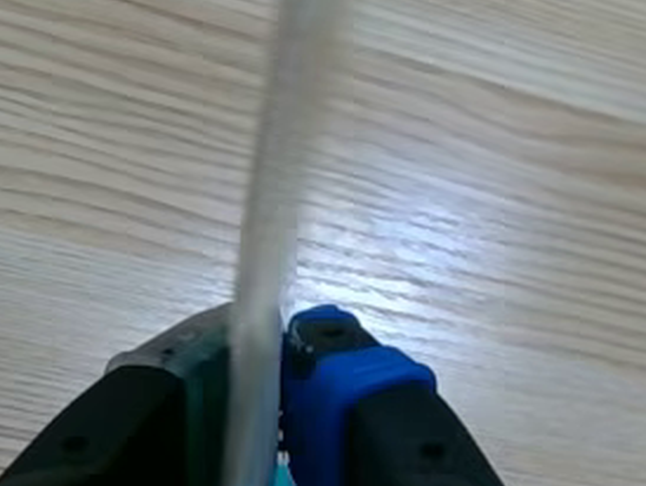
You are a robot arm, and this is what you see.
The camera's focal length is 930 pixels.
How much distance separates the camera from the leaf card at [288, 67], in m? 0.26 m
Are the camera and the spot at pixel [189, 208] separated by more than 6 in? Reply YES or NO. YES
